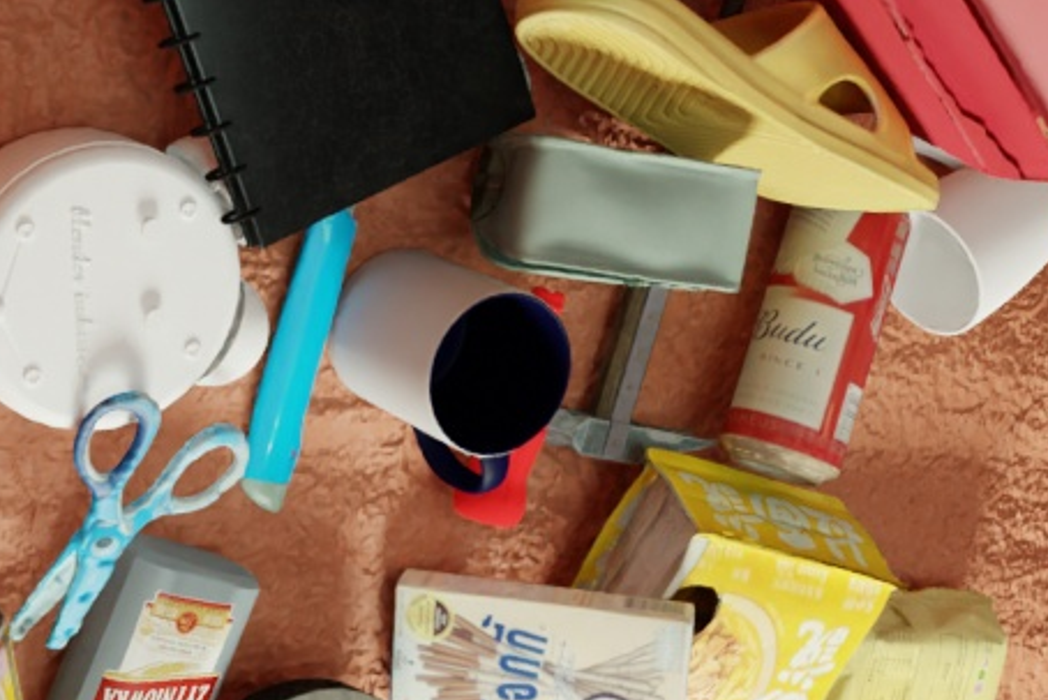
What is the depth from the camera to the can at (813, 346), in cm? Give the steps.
Edges: (854, 211), (773, 477)
True size parallel to the image plane ~ 15.1 cm
Size in the image = sqrt((854 - 773)**2 + (477 - 211)**2) = 278 px
Focal length ~ 2120 px
Distance = focal length * true size / size in the image = 2120 * 15.1 / 278 = 115.2 cm
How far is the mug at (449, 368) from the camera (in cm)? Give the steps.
Edges: (336, 312), (562, 402)
True size parallel to the image plane ~ 11.7 cm
Size in the image = sqrt((562 - 336)**2 + (402 - 312)**2) = 243 px
Distance = focal length * true size / size in the image = 2120 * 11.7 / 243 = 102.1 cm
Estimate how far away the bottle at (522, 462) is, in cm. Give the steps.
Edges: (563, 291), (473, 523)
True size parallel to the image plane ~ 12.4 cm
Size in the image = sqrt((563 - 473)**2 + (523 - 291)**2) = 249 px
Distance = focal length * true size / size in the image = 2120 * 12.4 / 249 = 105.6 cm
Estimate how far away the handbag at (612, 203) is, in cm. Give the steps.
Edges: (469, 192), (750, 238)
True size parallel to the image plane ~ 13.8 cm
Size in the image = sqrt((750 - 469)**2 + (238 - 192)**2) = 285 px
Distance = focal length * true size / size in the image = 2120 * 13.8 / 285 = 102.7 cm
